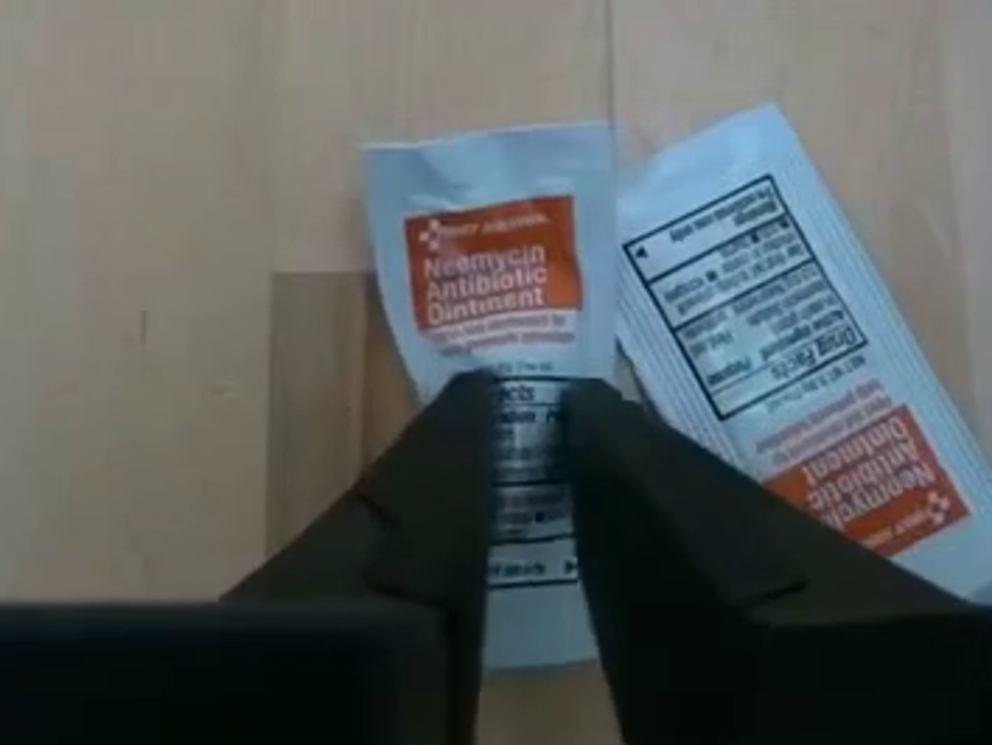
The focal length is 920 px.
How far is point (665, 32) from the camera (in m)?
0.110
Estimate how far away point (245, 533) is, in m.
0.102
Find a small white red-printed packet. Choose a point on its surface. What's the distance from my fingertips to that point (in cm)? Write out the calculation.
Where the fingertips would meet: pixel (532, 407), depth ≈ 10.9 cm
Small white red-printed packet: pixel (488, 200), depth ≈ 10.6 cm
Ahead = object depth − fingertip depth = 10.6 − 10.9 = -0.3 cm
Right of the fingertips ≈ -0.5 cm
Down from the fingertips ≈ -2.5 cm
Distance = √(ahead² + right² + down²) = √((-0.3)² + (-0.5)² + (-2.5)²) = 2.6 cm
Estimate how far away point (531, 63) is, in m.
0.109
